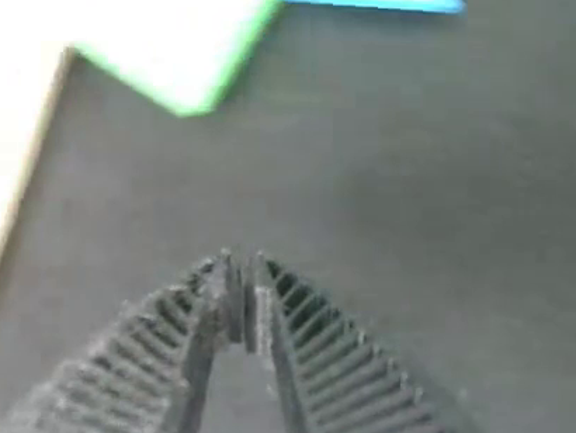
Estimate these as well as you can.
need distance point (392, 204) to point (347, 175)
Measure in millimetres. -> approx. 14 millimetres
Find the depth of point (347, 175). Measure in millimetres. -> approx. 158 millimetres
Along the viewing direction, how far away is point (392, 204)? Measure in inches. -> approx. 6.3 inches
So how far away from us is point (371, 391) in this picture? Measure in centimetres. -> approx. 9.2 centimetres
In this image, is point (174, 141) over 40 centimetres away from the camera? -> nope
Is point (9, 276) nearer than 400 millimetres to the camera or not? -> yep
